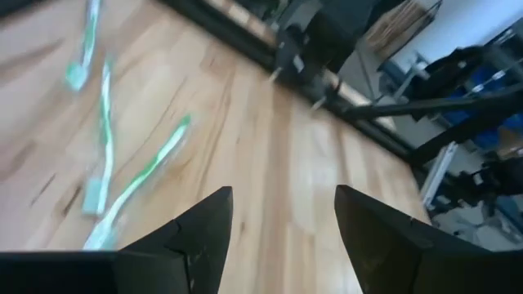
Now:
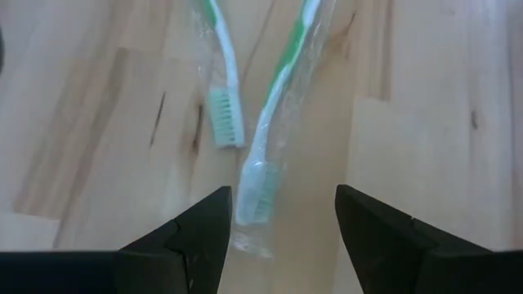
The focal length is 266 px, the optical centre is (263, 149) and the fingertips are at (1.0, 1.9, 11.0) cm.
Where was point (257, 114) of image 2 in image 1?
[115, 199]
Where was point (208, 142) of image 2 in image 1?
[76, 211]
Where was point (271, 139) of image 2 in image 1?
[119, 215]
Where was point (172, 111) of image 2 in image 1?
[57, 186]
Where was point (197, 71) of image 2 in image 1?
[85, 166]
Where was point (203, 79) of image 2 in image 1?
[87, 173]
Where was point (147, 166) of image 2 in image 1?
[21, 218]
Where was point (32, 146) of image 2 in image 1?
out of view
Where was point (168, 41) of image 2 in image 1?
[71, 145]
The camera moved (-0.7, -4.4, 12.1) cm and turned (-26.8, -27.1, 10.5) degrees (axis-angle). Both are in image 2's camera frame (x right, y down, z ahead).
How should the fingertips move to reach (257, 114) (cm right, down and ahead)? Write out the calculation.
Match in image 1: (115, 199)
Lens distortion: small
Corrected for the turn = (115, 199) rotated by (26.8, 27.1, -10.5) degrees = (253, 85)
Parallax in y = 85 - 114 = -29 px
Pixels from centre = 85 - 149 = -64 px
Depth = (focal length × move down - pixels from centre × move ahead) / parallax = (266 × (-4.4) - (-64) × 12.1) / (-29) = (-1170.4 - (-774.4)) / (-29) = -396 / (-29) = 13.7 cm
Right of the camera = (x - centre x) × depth / focal length = (257 - 263) × 13.7 / 266 = -0.3 cm
Down from the camera = (y - centre y) × depth / focal length = (114 - 149) × 13.7 / 266 = -1.8 cm
Offset = (right, down, depth) - fingertips = (-0.3, -1.8, 13.7) - (1.0, 1.9, 11.0) = (-1.3, -3.7, 2.7) cm
Between the fingers? no
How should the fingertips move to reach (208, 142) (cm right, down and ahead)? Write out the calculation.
Match in image 1: (76, 211)
Lens distortion: small
Corrected for the turn = (76, 211) rotated by (26.8, 27.1, -10.5) degrees = (229, 100)
Parallax in y = 100 - 142 = -42 px
Pixels from centre = 100 - 149 = -49 px
Depth = (focal length × move down - pixels from centre × move ahead) / parallax = (266 × (-4.4) - (-49) × 12.1) / (-42) = (-1170.4 - (-592.9)) / (-42) = -577.5 / (-42) = 13.8 cm
Right of the camera = (x - centre x) × depth / focal length = (208 - 263) × 13.8 / 266 = -2.9 cm
Down from the camera = (y - centre y) × depth / focal length = (142 - 149) × 13.8 / 266 = -0.4 cm
Offset = (right, down, depth) - fingertips = (-2.9, -0.4, 13.8) - (1.0, 1.9, 11.0) = (-3.9, -2.3, 2.8) cm
Between the fingers? no
